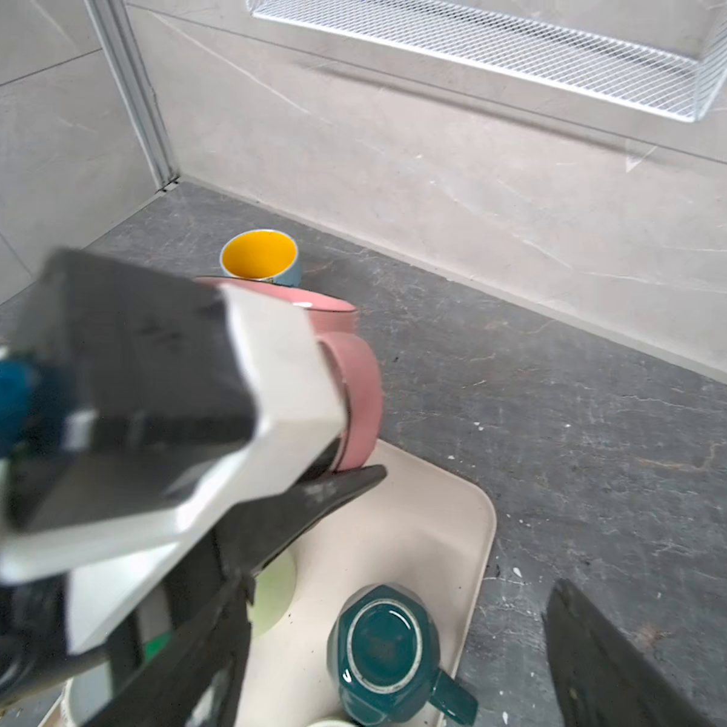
Work out how far the gripper fingertips are from the teal mug at pixel (385, 670). In inches, please.
7.6 inches
